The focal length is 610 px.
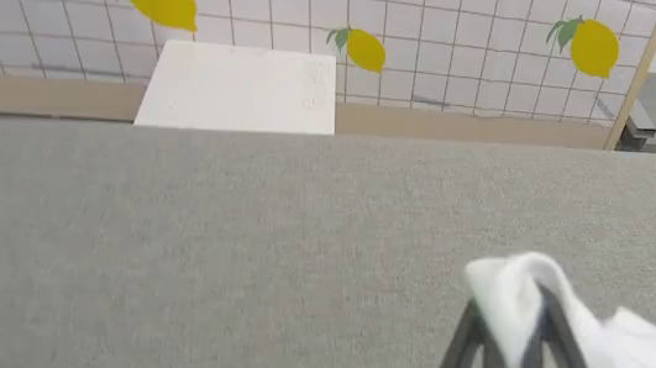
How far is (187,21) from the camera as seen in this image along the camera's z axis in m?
0.883

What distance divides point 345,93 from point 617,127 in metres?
0.452

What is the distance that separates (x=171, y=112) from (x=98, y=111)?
0.778 feet

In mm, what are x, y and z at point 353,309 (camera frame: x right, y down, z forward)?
(12, 59, 291)

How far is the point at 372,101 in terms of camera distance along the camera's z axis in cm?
95.1

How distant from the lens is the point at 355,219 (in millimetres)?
343

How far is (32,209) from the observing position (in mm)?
347

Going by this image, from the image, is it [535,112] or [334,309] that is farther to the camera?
[535,112]

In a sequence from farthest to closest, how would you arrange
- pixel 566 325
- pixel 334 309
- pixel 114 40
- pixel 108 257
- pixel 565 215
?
1. pixel 114 40
2. pixel 565 215
3. pixel 108 257
4. pixel 334 309
5. pixel 566 325

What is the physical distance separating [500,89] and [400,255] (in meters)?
0.670

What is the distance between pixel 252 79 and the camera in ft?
2.798

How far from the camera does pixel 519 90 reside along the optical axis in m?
0.920

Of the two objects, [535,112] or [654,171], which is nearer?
[654,171]

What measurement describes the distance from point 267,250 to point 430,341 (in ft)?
0.321

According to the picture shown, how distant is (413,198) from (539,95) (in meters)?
0.644

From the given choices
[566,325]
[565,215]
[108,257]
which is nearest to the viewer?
[566,325]

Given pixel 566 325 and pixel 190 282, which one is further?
pixel 190 282

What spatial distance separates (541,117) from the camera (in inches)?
37.43

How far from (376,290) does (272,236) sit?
6.5 cm

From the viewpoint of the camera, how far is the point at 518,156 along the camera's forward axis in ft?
1.352

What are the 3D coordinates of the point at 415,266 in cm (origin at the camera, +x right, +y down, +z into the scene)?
(4.5, 4.2, 31.4)

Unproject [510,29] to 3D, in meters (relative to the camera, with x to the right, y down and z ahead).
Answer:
(0.258, -0.226, 0.857)

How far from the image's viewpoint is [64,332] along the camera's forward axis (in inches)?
11.21
